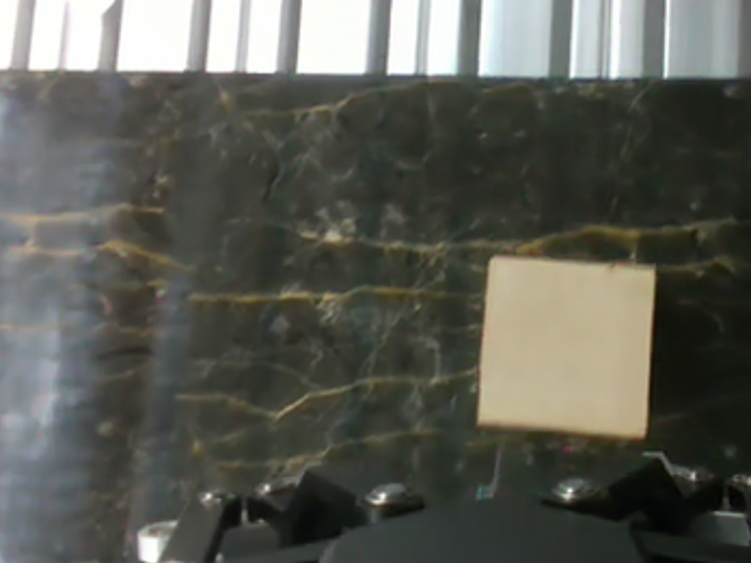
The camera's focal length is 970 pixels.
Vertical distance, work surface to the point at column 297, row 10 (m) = 0.000
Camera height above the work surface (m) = 0.411
